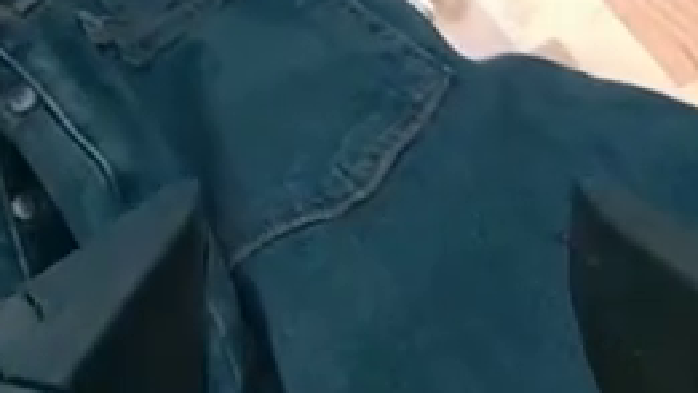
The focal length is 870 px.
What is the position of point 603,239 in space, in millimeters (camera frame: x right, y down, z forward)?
(28, 4, 98)

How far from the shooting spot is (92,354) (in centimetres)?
6.4

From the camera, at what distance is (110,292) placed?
7.4 cm

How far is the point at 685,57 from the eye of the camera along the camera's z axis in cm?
37.8

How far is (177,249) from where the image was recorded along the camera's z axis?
0.085 meters

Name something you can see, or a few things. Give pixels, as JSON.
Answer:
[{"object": "trousers", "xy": [381, 383]}]

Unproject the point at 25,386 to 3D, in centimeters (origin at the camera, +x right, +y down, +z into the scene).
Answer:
(-2.2, 1.3, 6.0)

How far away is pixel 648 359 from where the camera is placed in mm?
91

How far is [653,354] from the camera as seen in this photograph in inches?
3.54

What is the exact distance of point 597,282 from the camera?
0.332 ft

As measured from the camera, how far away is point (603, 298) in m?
0.100
